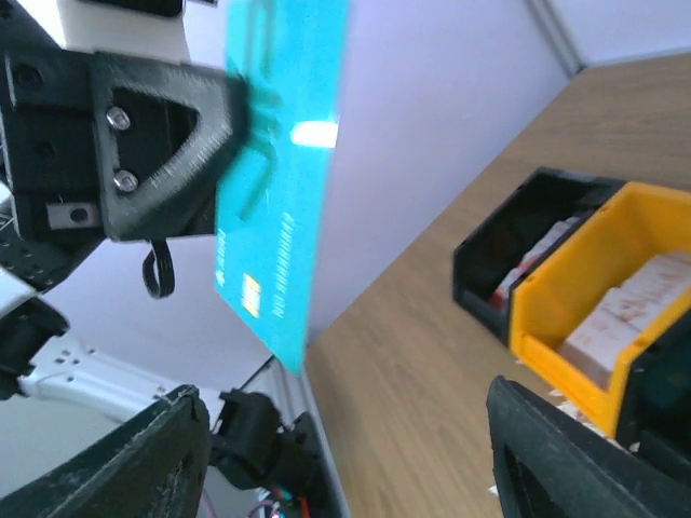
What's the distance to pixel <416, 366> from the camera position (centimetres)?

approx. 52.4 centimetres

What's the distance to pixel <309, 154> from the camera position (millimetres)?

approx. 93 millimetres

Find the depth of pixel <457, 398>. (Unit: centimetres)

approx. 44.7 centimetres

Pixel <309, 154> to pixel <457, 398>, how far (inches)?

approx. 16.2 inches

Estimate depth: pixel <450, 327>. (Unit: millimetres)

approx. 528 millimetres

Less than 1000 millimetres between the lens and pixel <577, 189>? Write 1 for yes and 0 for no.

1

